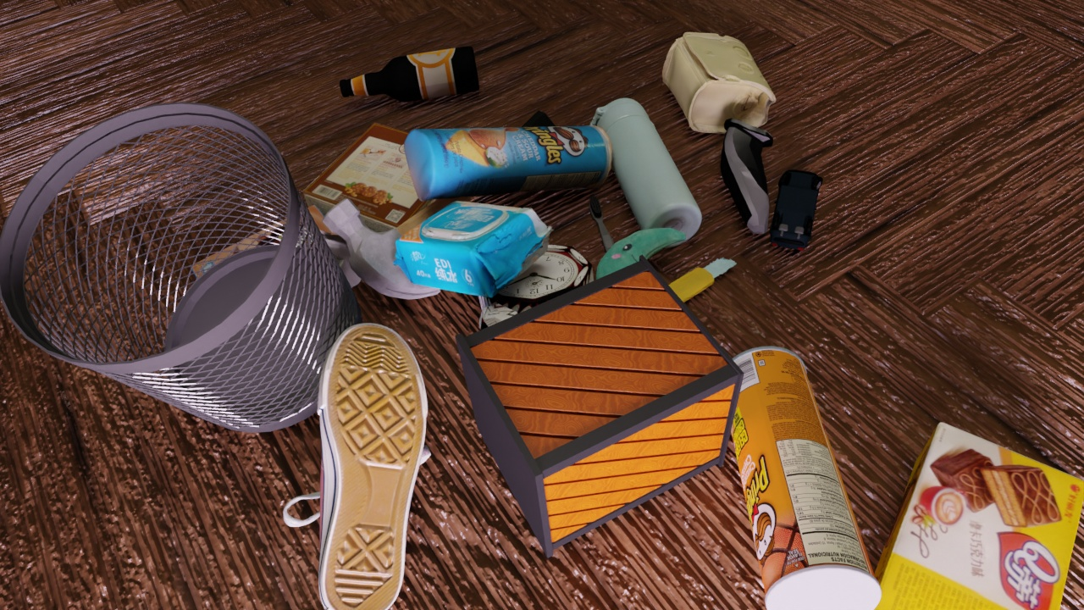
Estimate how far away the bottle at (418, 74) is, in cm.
103.6
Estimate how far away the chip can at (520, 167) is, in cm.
83.8
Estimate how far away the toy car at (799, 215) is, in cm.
84.5
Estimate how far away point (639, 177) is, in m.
0.852
